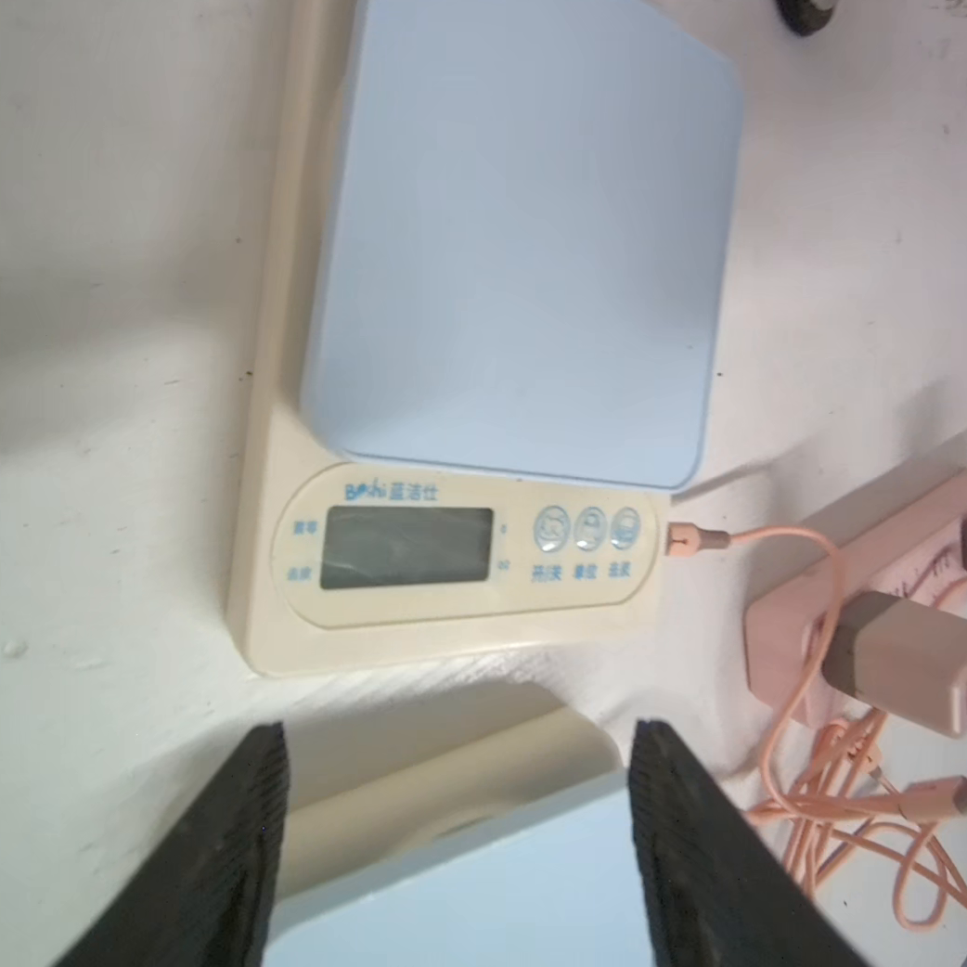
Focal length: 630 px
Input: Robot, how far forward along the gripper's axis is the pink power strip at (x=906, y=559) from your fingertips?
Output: The pink power strip at (x=906, y=559): 15.5 cm.
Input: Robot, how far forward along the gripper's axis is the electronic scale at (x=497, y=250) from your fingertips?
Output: The electronic scale at (x=497, y=250): 9.1 cm.
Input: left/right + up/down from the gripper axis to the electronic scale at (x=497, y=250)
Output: Move 0.8 cm to the right and 5.0 cm up.
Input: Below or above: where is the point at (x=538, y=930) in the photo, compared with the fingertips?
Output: In the photo, the point at (x=538, y=930) is below the fingertips.
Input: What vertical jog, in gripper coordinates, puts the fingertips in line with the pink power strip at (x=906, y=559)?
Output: Go 9.5 cm down.
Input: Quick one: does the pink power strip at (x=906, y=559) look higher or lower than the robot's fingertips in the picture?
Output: The pink power strip at (x=906, y=559) is higher in the picture.
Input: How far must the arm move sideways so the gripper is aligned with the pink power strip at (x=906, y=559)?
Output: 19.5 cm to the right, more or less.
